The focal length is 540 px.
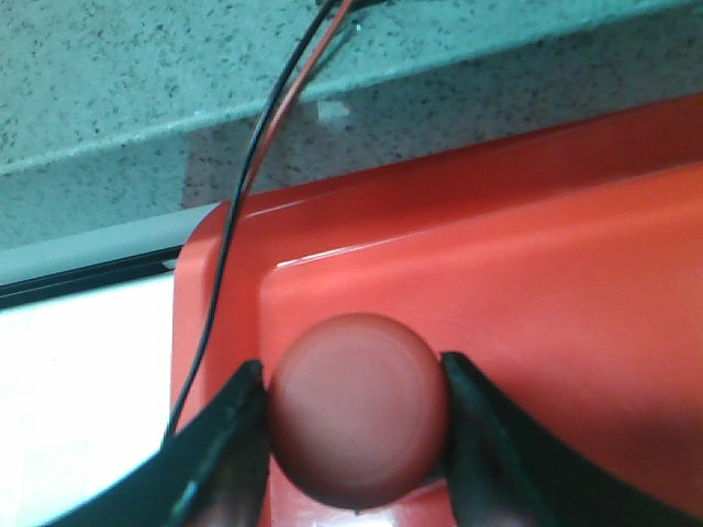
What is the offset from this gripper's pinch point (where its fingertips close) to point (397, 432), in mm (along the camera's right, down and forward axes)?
(5, -1, -23)

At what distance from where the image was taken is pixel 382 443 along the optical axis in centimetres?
9.2

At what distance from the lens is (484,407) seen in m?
0.088

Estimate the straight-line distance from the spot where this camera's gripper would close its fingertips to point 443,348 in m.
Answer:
0.095

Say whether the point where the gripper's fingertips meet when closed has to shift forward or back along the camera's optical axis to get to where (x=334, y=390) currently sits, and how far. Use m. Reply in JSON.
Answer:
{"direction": "back", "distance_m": 0.019}

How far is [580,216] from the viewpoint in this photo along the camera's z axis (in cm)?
21.3

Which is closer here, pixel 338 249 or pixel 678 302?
pixel 678 302

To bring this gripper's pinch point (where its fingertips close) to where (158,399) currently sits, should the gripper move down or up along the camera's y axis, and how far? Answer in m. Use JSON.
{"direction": "down", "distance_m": 0.030}

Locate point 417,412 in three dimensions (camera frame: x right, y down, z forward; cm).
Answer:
(1.2, 2.8, 9.5)

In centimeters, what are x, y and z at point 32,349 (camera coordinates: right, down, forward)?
(-14.8, 4.6, 25.5)

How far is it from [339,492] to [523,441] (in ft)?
0.106

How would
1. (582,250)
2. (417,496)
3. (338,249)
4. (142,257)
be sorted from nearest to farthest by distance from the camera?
1. (417,496)
2. (582,250)
3. (338,249)
4. (142,257)

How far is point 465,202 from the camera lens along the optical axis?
0.214 m

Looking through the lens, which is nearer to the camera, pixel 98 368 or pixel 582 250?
pixel 582 250

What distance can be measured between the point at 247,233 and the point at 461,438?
0.137m

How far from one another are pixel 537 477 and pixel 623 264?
6.12 inches

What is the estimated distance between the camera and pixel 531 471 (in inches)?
2.79

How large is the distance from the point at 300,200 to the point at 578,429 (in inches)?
5.00

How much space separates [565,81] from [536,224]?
0.072m

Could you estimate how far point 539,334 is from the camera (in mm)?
198

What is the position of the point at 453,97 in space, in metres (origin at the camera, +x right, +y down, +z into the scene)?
(0.030, -0.044, 0.156)

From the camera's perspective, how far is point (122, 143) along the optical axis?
6.39 inches

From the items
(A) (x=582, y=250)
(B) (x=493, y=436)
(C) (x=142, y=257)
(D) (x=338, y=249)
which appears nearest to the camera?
(B) (x=493, y=436)

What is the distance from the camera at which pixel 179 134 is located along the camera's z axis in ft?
0.526

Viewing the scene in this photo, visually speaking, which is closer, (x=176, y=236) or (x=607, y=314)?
(x=607, y=314)

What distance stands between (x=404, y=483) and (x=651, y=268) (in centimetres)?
15.1

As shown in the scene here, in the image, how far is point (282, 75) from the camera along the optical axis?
0.152m
